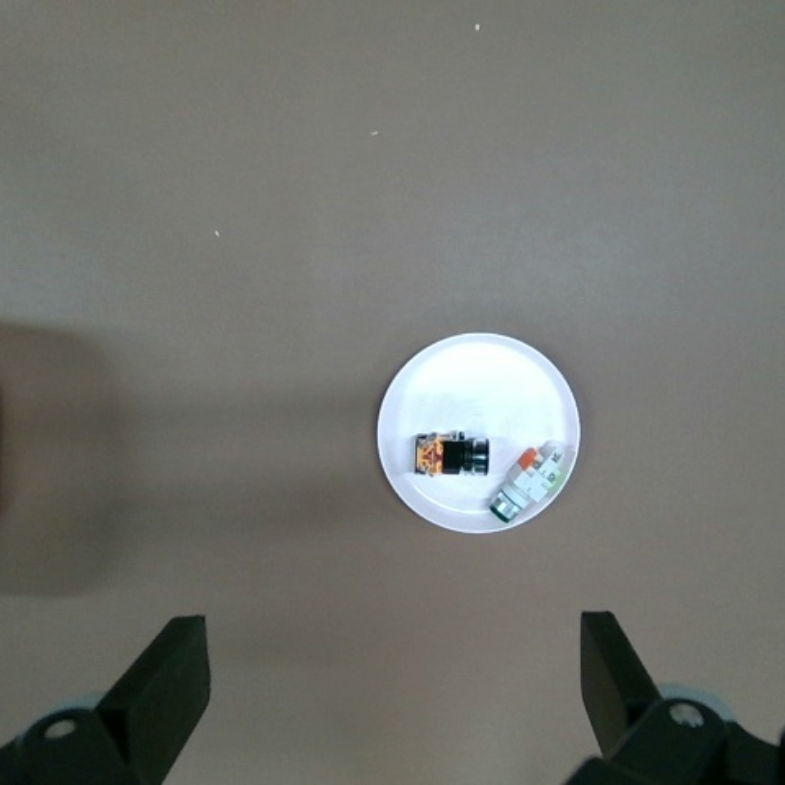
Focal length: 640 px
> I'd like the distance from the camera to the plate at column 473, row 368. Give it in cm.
It's 58.4 cm away.
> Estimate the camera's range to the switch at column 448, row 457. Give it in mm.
The switch at column 448, row 457 sits about 564 mm away.
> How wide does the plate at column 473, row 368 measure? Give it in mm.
My estimate is 187 mm.
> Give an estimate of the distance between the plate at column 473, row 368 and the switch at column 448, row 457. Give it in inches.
Close to 3.3 in.
